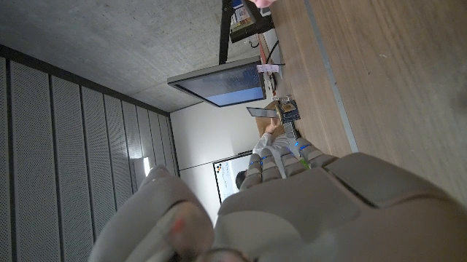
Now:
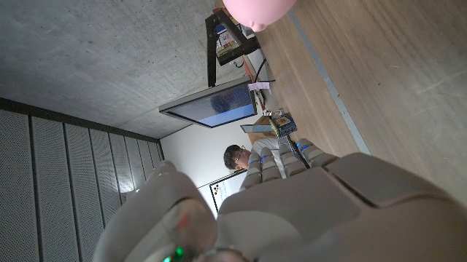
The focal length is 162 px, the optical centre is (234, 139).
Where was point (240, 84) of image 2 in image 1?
[249, 63]
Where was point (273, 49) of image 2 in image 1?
[285, 30]
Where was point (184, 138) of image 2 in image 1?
[192, 115]
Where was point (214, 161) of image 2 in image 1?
[219, 140]
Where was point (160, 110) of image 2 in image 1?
[168, 82]
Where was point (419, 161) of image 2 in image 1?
[393, 152]
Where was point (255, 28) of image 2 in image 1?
[259, 4]
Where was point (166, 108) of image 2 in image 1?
[174, 80]
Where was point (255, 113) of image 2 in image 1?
[264, 97]
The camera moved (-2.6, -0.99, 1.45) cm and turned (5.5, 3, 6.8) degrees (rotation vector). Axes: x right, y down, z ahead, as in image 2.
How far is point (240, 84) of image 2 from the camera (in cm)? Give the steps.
In image 1: (249, 63)
Lens distortion: small, but non-square pixels can throw off triangulation
Depth by eye ~ 57.6 cm
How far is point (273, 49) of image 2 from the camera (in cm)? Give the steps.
In image 1: (285, 30)
Lens distortion: small, but non-square pixels can throw off triangulation
Depth by eye ~ 45.8 cm
